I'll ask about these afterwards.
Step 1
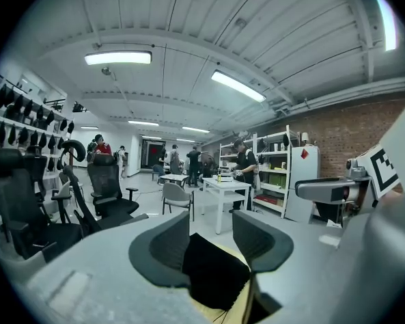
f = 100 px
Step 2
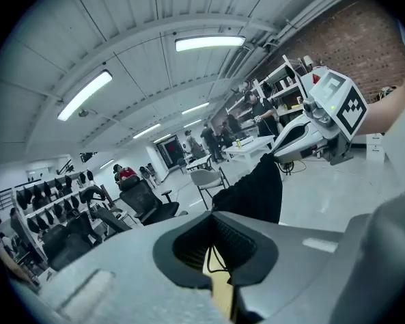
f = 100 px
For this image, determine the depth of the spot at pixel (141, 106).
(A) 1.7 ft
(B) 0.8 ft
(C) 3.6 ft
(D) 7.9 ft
D
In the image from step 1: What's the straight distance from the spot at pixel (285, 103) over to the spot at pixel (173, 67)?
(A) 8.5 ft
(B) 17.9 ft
A
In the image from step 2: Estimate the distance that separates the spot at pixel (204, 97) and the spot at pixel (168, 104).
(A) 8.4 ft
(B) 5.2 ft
B
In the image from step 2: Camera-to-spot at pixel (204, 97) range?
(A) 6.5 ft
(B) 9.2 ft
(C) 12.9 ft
C
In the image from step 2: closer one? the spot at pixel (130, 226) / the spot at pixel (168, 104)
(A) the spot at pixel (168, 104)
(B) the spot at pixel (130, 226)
B
